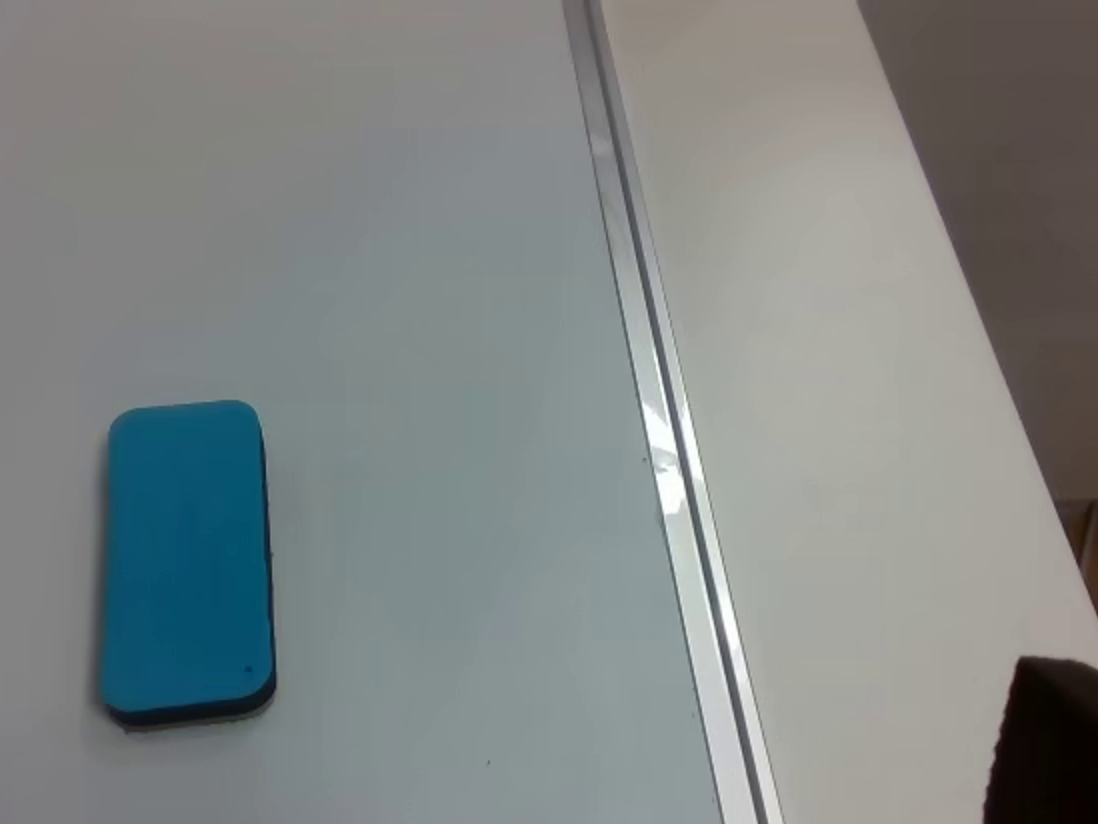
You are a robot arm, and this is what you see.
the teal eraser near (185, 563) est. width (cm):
5.1
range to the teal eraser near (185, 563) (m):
0.382
